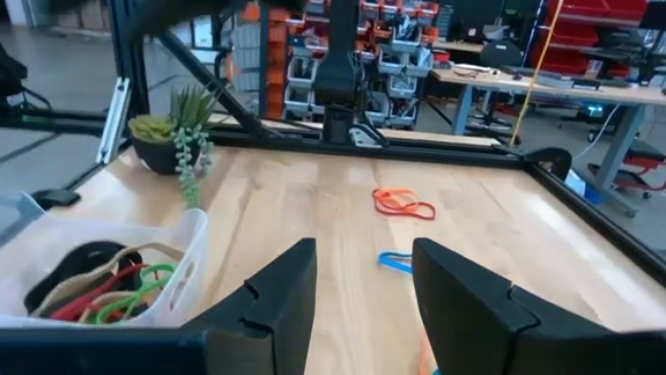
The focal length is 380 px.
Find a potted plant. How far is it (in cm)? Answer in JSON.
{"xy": [171, 145], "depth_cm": 51.6}
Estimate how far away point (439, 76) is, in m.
2.086
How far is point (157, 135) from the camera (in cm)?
51.3
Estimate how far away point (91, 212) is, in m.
0.445
